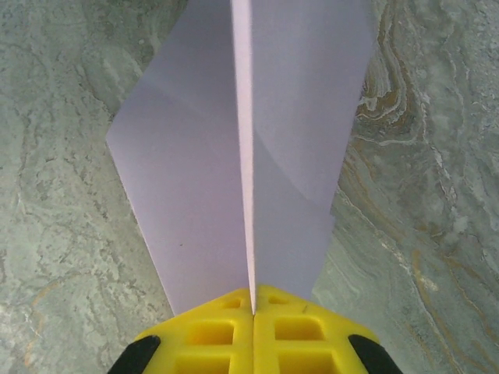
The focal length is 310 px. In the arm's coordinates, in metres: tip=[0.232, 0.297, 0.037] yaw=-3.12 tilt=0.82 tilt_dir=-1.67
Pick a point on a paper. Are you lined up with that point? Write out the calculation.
Paper: pixel (196, 171)
Where the gripper would land if it went straight down: (246, 303)
Error right in the image ≈ -0.021 m
Error up in the image ≈ 0.051 m
Image right, in the arm's axes = (cos(yaw), sin(yaw)) = (cos(-3.12), sin(-3.12)) = (-1.000, -0.022)
Image up, in the arm's axes = (-sin(yaw), cos(yaw)) = (0.022, -1.000)
Move = error right * image right + error up * image up = -0.021 * (-1.000, -0.022) + 0.051 * (0.022, -1.000) = (0.022, -0.051) m
New position = tip + move = (0.232, 0.297) + (0.022, -0.051) = (0.254, 0.246) m
Distance to move = sqrt(0.022^2 + (-0.051)^2) = 0.056 m
Lined up (within 0.02 m)? 0.056 >= 0.02, so no
